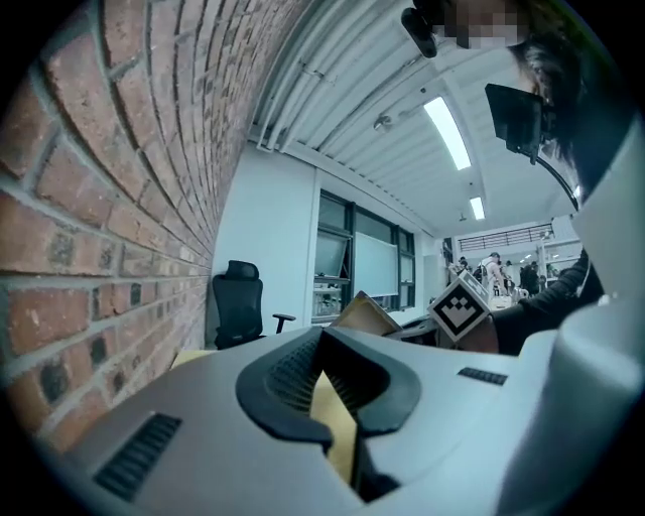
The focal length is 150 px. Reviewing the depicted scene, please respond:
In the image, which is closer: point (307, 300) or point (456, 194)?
point (307, 300)

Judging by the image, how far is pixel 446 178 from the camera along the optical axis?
210.8 cm

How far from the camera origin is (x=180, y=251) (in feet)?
1.31

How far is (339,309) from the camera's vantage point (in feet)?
8.51

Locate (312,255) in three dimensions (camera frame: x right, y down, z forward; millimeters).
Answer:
(-91, -1, 1913)

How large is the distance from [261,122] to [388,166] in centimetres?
200.0

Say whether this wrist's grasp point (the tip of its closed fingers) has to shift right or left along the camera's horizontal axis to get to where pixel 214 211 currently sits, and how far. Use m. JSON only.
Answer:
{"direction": "left", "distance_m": 0.713}

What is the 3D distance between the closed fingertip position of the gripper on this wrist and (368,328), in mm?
229

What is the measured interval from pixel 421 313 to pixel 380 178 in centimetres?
369.2

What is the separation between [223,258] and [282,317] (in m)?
0.81

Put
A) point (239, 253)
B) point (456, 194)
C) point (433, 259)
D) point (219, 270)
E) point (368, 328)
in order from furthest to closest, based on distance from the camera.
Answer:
point (433, 259), point (456, 194), point (239, 253), point (219, 270), point (368, 328)

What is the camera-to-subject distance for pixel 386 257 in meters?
3.35

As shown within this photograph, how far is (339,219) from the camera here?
9.134 feet

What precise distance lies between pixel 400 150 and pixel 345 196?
1233 millimetres

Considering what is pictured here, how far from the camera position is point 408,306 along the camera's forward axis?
377.4 centimetres

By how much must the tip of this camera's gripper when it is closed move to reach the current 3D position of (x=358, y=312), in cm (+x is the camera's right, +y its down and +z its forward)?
(7.3, 7.0, 19.8)

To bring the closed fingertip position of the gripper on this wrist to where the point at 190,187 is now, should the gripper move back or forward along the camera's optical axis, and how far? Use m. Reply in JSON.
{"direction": "forward", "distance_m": 0.258}

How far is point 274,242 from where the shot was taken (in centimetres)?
165.6

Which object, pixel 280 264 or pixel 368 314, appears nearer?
pixel 368 314

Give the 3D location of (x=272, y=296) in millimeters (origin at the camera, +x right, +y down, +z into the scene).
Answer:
(-515, 449, 1575)

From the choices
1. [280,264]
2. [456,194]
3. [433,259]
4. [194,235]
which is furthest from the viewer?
[433,259]

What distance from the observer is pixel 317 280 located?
7.559 feet

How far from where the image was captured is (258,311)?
4.444 ft

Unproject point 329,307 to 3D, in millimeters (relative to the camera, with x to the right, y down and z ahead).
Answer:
(151, 889, 2489)

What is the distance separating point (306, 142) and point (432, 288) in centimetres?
443.8

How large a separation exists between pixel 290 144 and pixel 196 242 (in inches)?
73.83

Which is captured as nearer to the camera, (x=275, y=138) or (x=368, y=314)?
(x=368, y=314)
